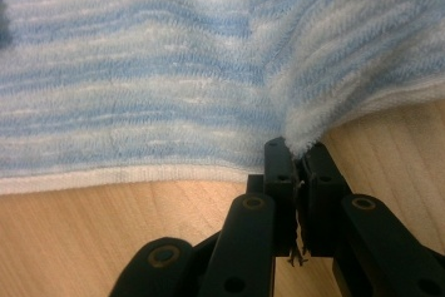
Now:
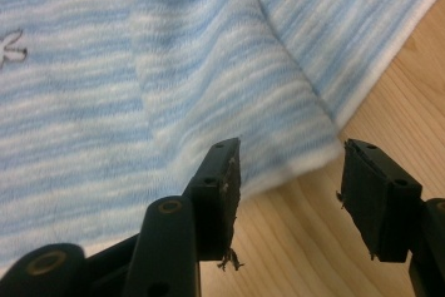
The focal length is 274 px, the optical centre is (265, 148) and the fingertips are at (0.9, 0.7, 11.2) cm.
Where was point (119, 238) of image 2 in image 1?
[197, 165]
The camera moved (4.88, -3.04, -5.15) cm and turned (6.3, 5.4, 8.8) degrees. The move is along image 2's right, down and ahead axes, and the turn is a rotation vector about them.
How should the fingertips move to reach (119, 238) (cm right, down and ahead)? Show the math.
Match in image 1: (197, 165)
Lens distortion: small
Without the rotation = (197, 165) rotated by (-6.3, -5.4, -8.8) degrees = (174, 209)
Disparity in x = 174 − 119 = 55 px
Pixels from centre = 174 − 265 = -91 px
Depth = (focal length × move right − pixels from centre × move ahead) ÷ disparity = (274 × 4.88 − (-91) × (-5.15)) ÷ 55 = (1337.12 − 468.65) ÷ 55 = 868.47 ÷ 55 = 15.8 cm
Right of the camera = (x − centre x) × depth ÷ focal length = (119 − 265) × 15.8 ÷ 274 = -8.4 cm
Down from the camera = (y − centre y) × depth ÷ focal length = (238 − 148) × 15.8 ÷ 274 = 5.2 cm
Offset = (right, down, depth) − fingertips = (-8.4, 5.2, 15.8) − (0.9, 0.7, 11.2) = (-9.3, 4.5, 4.6) cm
Between the fingers? no
